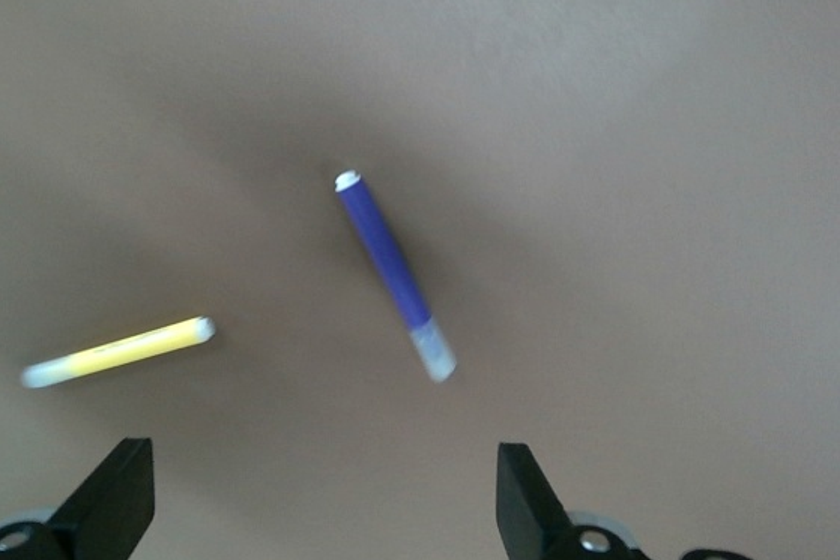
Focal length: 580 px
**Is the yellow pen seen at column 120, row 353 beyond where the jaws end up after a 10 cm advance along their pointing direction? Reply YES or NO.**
YES

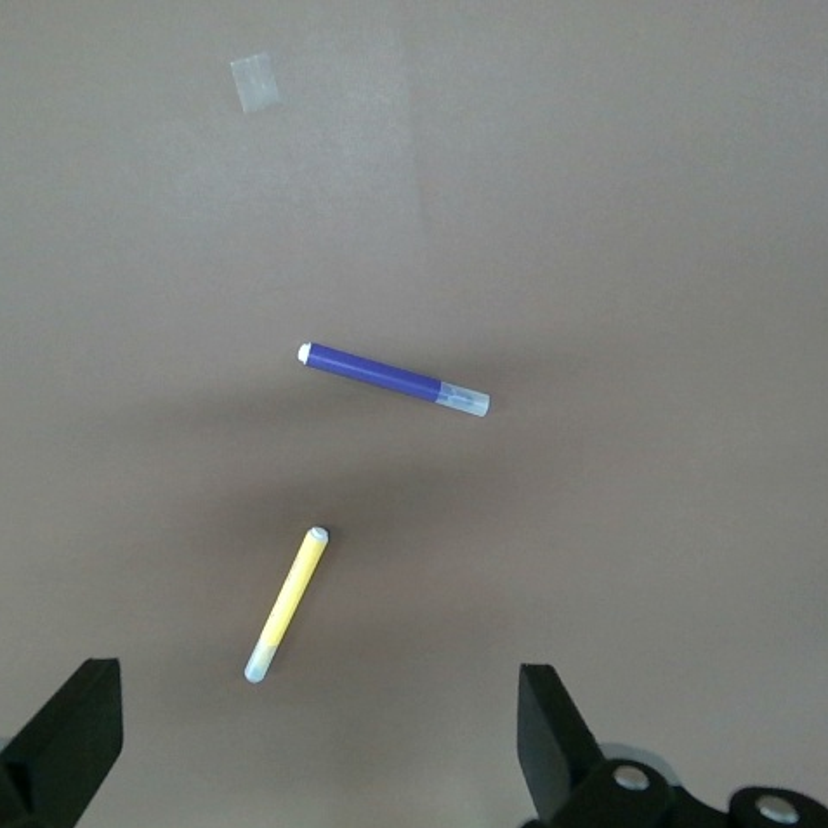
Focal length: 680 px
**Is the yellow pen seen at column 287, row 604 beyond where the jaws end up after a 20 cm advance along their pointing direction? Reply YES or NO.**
YES

